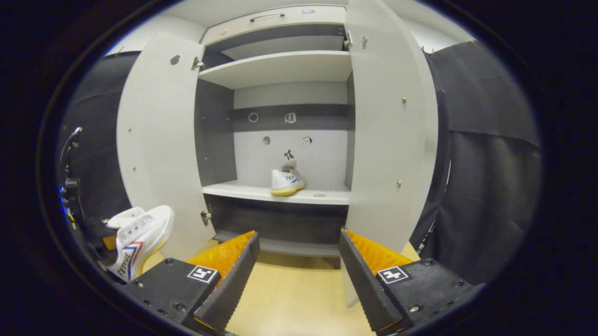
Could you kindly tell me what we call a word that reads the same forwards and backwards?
A palindrome
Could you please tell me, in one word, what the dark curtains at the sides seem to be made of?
Fabric
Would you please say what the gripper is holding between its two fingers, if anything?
Nothing, it's empty.
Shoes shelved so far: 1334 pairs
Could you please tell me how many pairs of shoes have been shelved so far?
So far, 1334 pairs of shoes have been shelved.
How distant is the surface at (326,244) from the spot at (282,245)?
14.3 centimetres
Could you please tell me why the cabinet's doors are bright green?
They're actually white, not green.
